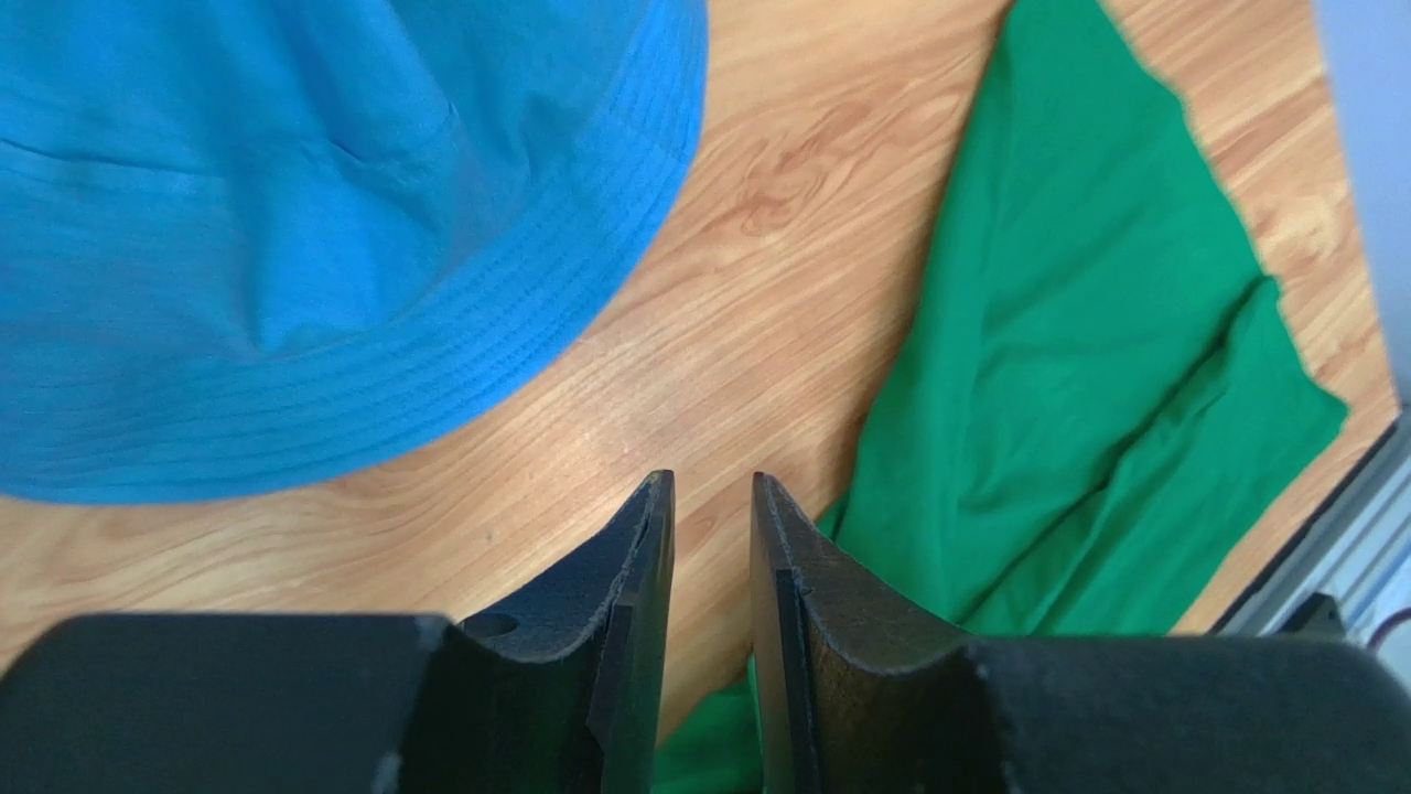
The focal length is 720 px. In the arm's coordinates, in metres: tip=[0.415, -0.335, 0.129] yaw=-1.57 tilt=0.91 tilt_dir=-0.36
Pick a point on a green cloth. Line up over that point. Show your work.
Green cloth: at (1099, 420)
Where the gripper would land: (572, 440)
Gap right in the picture ≈ 0.283 m
Gap up in the picture ≈ 0.002 m
Picture right, in the arm's axes = (cos(yaw), sin(yaw)) = (cos(-1.57), sin(-1.57)) = (0.001, -1.000)
Picture up, in the arm's axes = (-sin(yaw), cos(yaw)) = (1.000, 0.001)
Move = gap right · picture right + gap up · picture up = 0.283 · (0.001, -1.000) + 0.002 · (1.000, 0.001) = (0.002, -0.283) m
Target = tip + move = (0.415, -0.335) + (0.002, -0.283) = (0.417, -0.618) m
Length of the move = √(0.002² + (-0.283)²) = 0.283 m
Already lined up (within 0.02 m)? 0.283 ≥ 0.02, so no
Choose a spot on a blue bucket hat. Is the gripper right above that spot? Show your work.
Blue bucket hat: at (340, 191)
Where the gripper would land: (572, 440)
Gap right in the picture ≈ -0.075 m
Gap up in the picture ≈ 0.078 m
Picture right, in the arm's axes = (cos(yaw), sin(yaw)) = (cos(-1.57), sin(-1.57)) = (0.001, -1.000)
Picture up, in the arm's axes = (-sin(yaw), cos(yaw)) = (1.000, 0.001)
Move = gap right · picture right + gap up · picture up = -0.075 · (0.001, -1.000) + 0.078 · (1.000, 0.001) = (0.078, 0.075) m
Target = tip + move = (0.415, -0.335) + (0.078, 0.075) = (0.493, -0.260) m
Length of the move = √(0.078² + 0.075²) = 0.108 m
Lined up (within 0.02 m)? 0.108 ≥ 0.02, so no
